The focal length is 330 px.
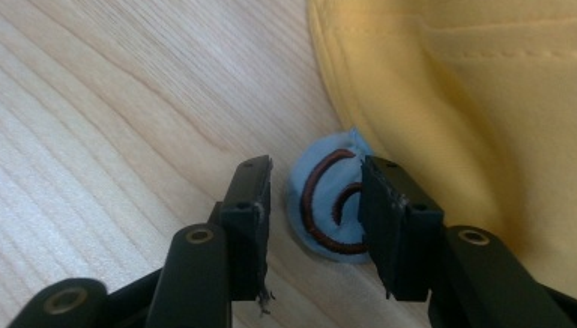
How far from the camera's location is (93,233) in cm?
10.6

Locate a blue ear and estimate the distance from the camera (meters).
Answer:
(326, 208), 0.112 meters

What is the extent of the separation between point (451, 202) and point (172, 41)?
0.112 meters

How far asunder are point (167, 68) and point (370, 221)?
91mm

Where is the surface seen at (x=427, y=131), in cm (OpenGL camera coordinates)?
(4.4, 1.0, -10.5)

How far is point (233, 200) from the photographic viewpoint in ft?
0.242

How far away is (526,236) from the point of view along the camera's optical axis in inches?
3.33

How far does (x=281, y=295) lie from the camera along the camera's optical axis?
0.111m

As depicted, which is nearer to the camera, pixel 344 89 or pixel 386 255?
pixel 386 255

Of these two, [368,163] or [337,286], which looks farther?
[337,286]

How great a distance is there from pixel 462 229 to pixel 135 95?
111mm

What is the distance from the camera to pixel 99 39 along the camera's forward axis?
0.120m

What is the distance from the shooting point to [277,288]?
11.2cm

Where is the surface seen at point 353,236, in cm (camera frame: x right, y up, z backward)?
(2.1, -2.4, -10.7)

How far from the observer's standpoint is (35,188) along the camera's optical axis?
0.106 m

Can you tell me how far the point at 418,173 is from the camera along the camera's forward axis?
97 mm

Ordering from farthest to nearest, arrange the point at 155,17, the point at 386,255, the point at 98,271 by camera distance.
the point at 155,17 → the point at 98,271 → the point at 386,255
